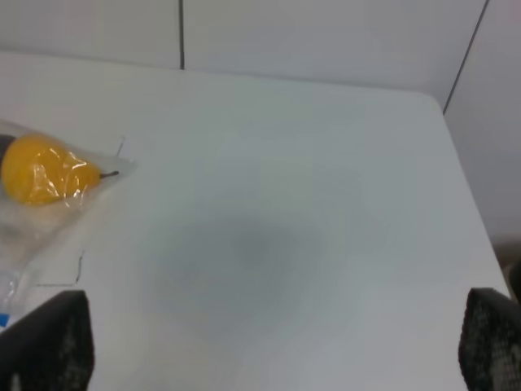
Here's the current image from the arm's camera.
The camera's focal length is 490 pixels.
**distance from camera to the yellow fruit seen at (41, 170)?
A) 19.5 inches B) 80.4 inches C) 9.6 inches D) 39.6 inches**
A

**Does the yellow fruit seen at (41, 170) lie left or right of the jaws?
A) right B) left**
B

